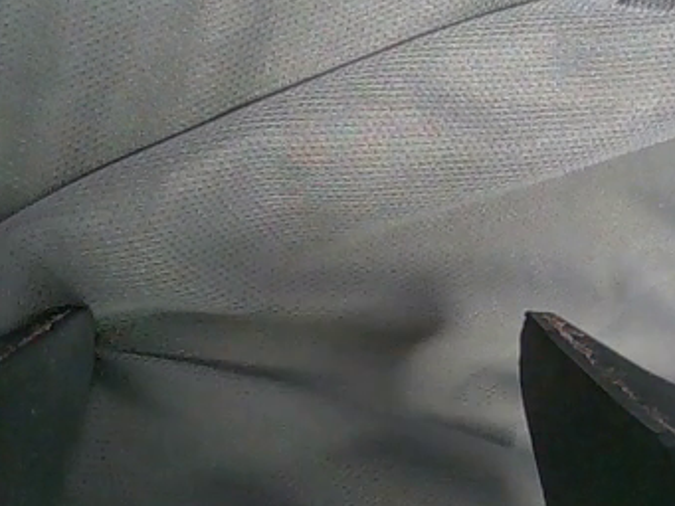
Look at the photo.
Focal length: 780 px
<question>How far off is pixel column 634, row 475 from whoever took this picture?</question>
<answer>9.4cm</answer>
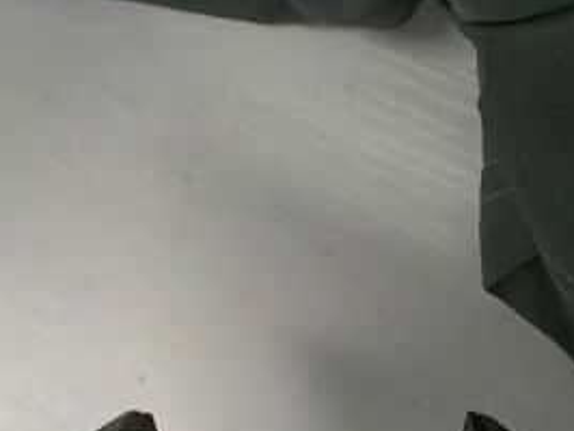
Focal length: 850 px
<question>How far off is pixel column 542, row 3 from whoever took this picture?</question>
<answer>15.0cm</answer>
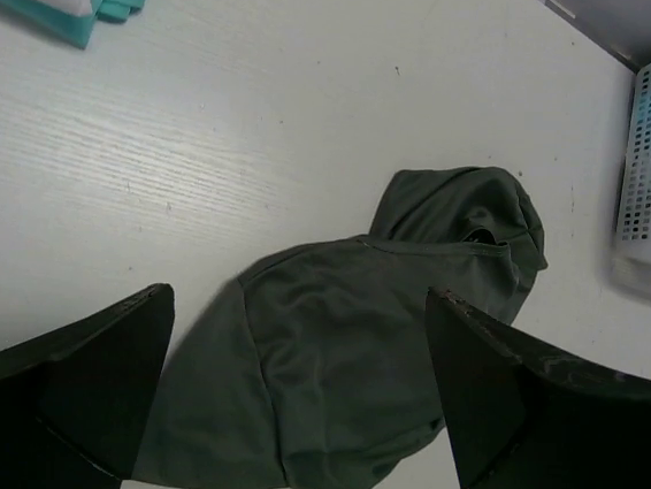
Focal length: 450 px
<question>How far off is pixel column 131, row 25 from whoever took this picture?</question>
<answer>32.1cm</answer>
